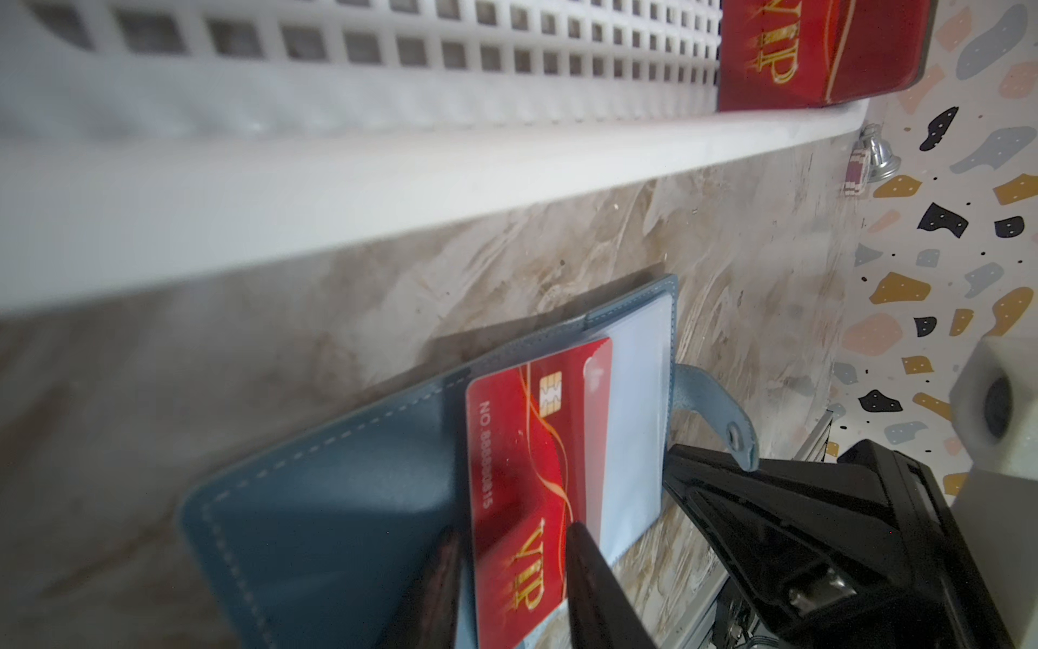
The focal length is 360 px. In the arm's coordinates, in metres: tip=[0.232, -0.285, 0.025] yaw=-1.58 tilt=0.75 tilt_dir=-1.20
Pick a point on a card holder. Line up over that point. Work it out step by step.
Card holder: at (311, 530)
Spot straight below the gripper: (496, 540)
Error right in the image ≈ -0.041 m
Error up in the image ≈ 0.021 m
Image right, in the arm's axes = (cos(yaw), sin(yaw)) = (cos(-1.58), sin(-1.58)) = (-0.009, -1.000)
Image up, in the arm's axes = (-sin(yaw), cos(yaw)) = (1.000, -0.009)
Move = error right × image right + error up × image up = -0.041 × (-0.009, -1.000) + 0.021 × (1.000, -0.009) = (0.021, 0.041) m
New position = tip + move = (0.232, -0.285) + (0.021, 0.041) = (0.253, -0.244) m
Length of the move = √(0.021² + 0.041²) = 0.046 m
Lined up before moving (within 0.02 m)? 0.046 ≥ 0.02, so no
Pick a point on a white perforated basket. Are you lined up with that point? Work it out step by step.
White perforated basket: at (192, 120)
Spot straight below the gripper: (496, 540)
Error right in the image ≈ -0.050 m
Error up in the image ≈ 0.088 m
Image right, in the arm's axes = (cos(yaw), sin(yaw)) = (cos(-1.58), sin(-1.58)) = (-0.009, -1.000)
Image up, in the arm's axes = (-sin(yaw), cos(yaw)) = (1.000, -0.009)
Move = error right × image right + error up × image up = -0.050 × (-0.009, -1.000) + 0.088 × (1.000, -0.009) = (0.088, 0.049) m
New position = tip + move = (0.232, -0.285) + (0.088, 0.049) = (0.320, -0.236) m
Length of the move = √(0.088² + 0.049²) = 0.101 m
Lined up (within 0.02 m)? 0.101 ≥ 0.02, so no
